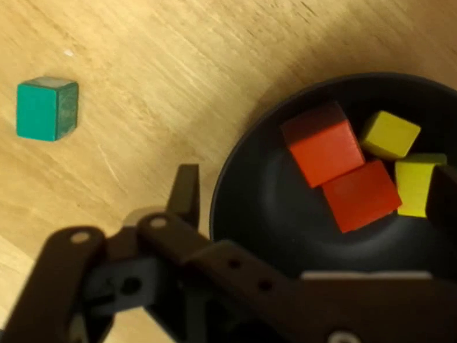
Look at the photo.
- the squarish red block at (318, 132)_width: 1.4 in
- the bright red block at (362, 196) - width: 1.6 in
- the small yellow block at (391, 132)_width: 1.2 in
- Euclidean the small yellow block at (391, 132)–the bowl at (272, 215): 3.7 in
